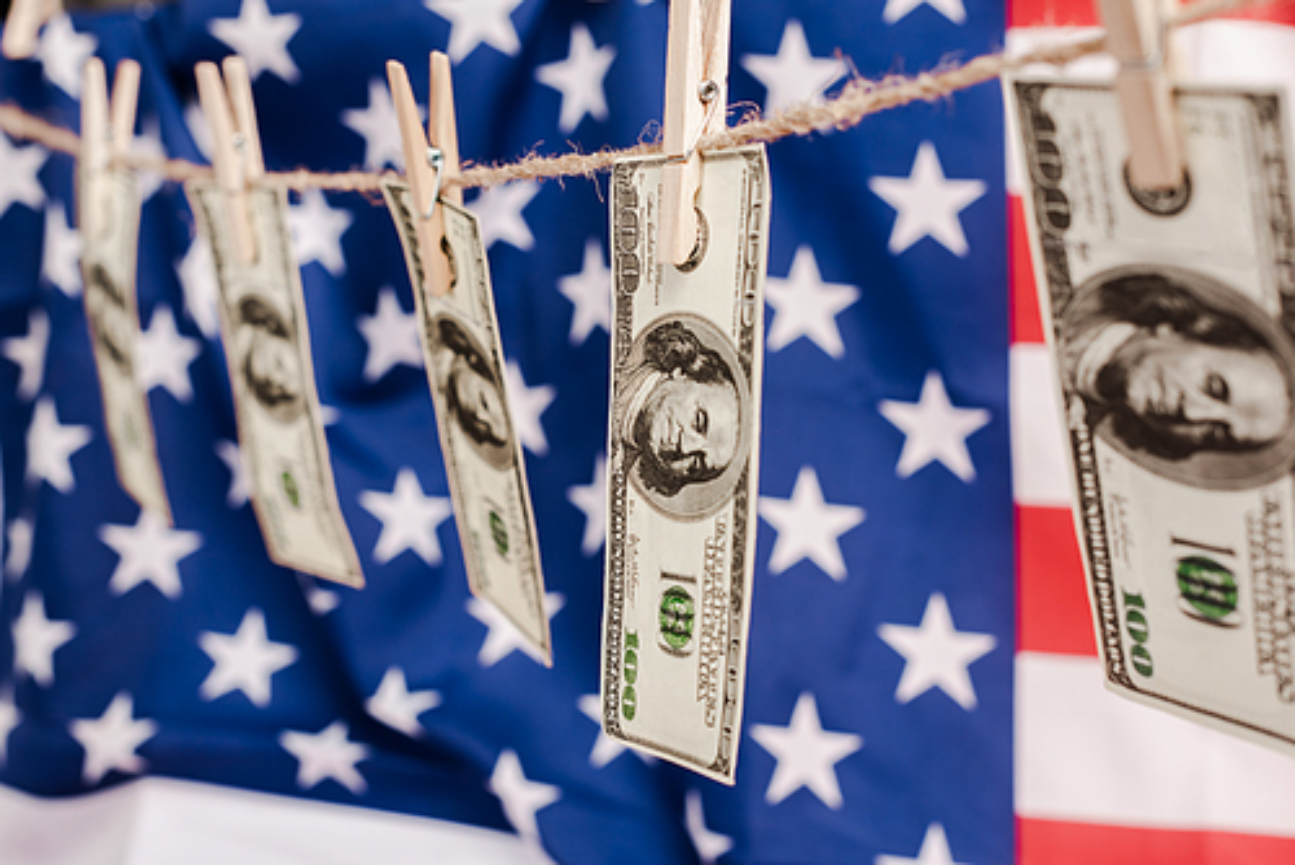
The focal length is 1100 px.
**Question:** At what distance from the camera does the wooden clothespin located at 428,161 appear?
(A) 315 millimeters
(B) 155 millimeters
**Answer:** A

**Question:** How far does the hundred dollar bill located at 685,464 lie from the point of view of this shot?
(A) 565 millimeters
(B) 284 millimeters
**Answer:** B

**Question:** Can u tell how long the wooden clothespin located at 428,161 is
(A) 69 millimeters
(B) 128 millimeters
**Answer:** A

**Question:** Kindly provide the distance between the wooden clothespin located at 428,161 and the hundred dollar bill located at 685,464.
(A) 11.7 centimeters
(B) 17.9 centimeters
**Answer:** A

